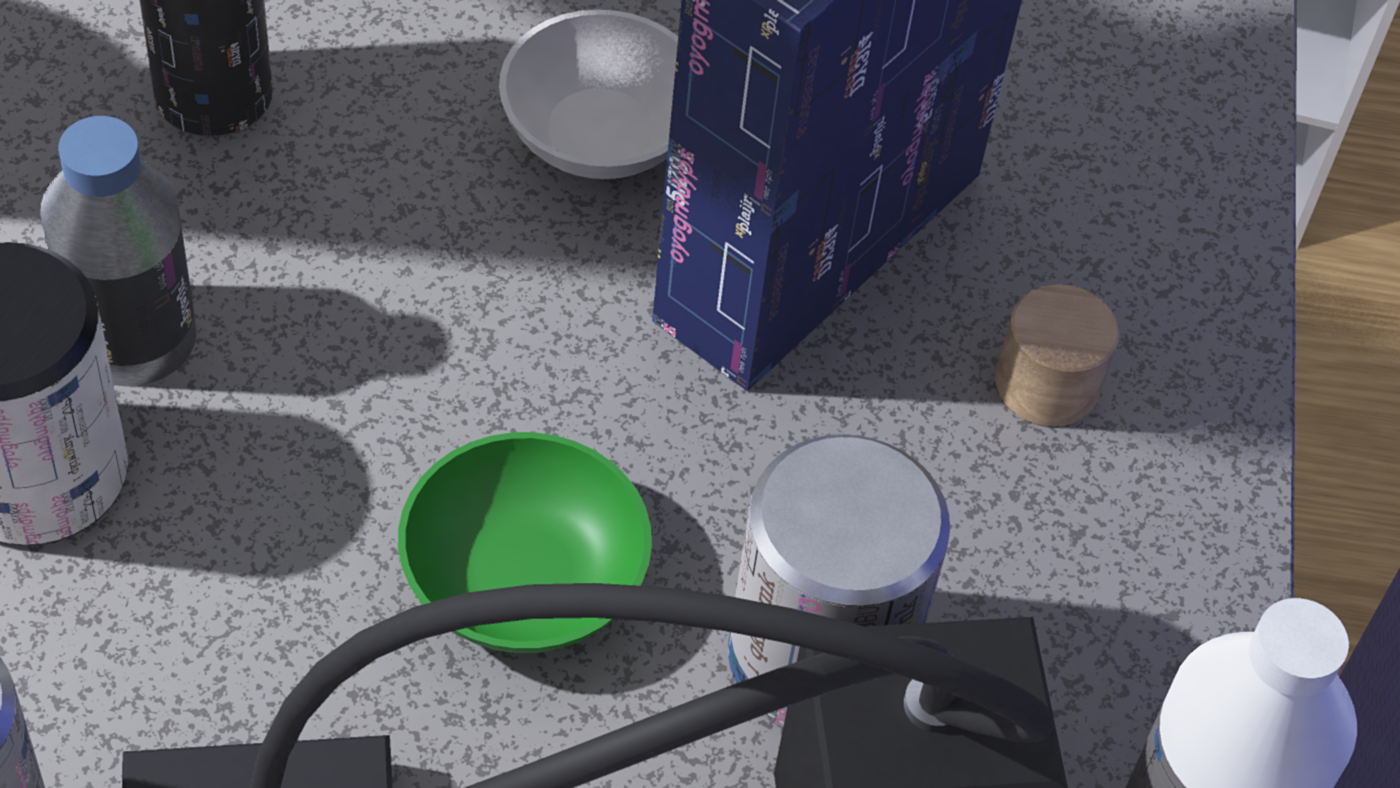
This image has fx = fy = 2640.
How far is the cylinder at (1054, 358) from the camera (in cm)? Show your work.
True span ≈ 6.0 cm
Endpoints: (1033, 422), (1078, 287)
Span in the image = √((1078 − 1033)² + (422 − 287)²) = 142 px
Depth = focal length × true span / span in the image = 2640 × 6.0 / 142 = 111.5 cm
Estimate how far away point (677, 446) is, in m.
1.108
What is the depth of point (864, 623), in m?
0.958
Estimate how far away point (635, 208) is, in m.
1.180
